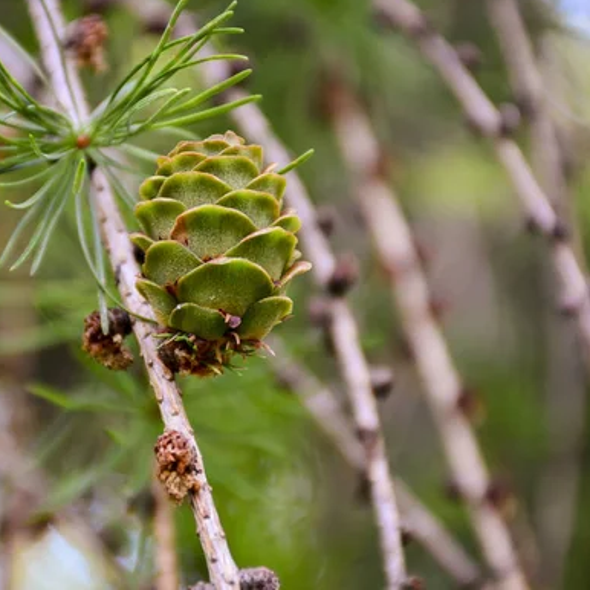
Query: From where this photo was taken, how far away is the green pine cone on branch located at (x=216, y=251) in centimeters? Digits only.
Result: 16.7
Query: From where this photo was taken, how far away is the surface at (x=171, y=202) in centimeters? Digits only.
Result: 16.8
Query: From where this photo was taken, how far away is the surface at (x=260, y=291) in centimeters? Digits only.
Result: 16.6
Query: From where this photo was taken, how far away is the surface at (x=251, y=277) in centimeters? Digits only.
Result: 16.5
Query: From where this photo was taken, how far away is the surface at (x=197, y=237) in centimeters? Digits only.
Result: 16.7
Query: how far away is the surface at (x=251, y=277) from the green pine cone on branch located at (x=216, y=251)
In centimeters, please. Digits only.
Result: 0.6
